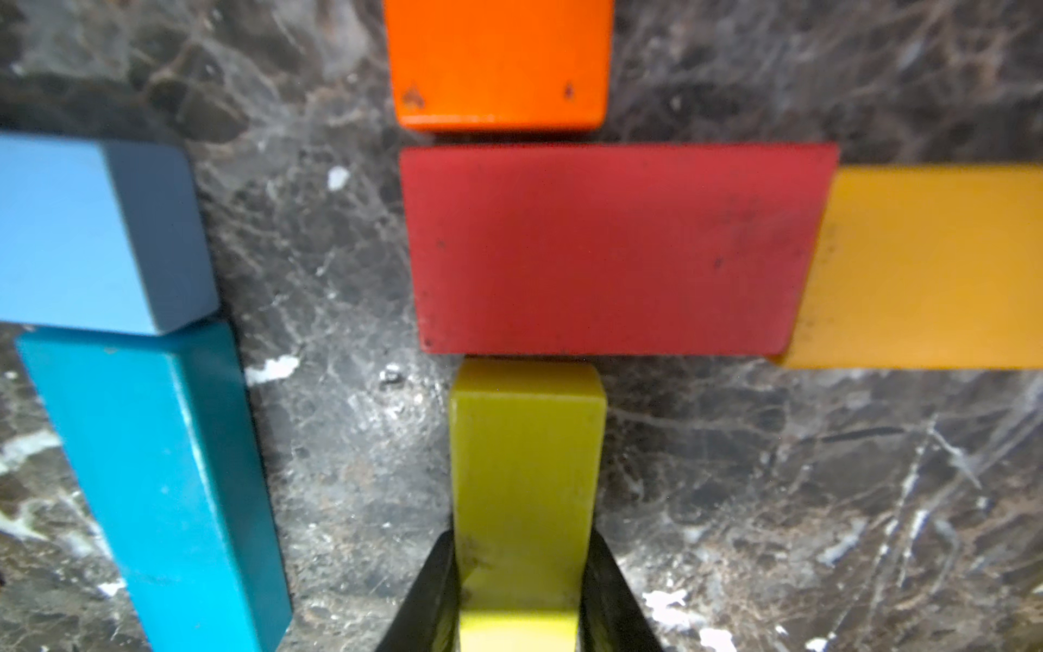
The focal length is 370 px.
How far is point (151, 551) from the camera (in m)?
0.084
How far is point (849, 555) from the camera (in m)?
0.094
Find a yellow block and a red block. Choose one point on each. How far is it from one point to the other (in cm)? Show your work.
Yellow block: at (925, 279), depth ≈ 5.6 cm
Red block: at (581, 250), depth ≈ 5.6 cm
Gap in the image plane ≈ 5.4 cm
Depth gap = 5.6 - 5.6 = 0.0 cm
Distance = sqrt(gap in the image plane^2 + depth gap^2) = sqrt(5.4^2 + 0.0^2) = 5.4 cm
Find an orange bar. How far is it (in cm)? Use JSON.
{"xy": [494, 66], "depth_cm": 4.9}
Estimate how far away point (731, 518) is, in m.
0.092
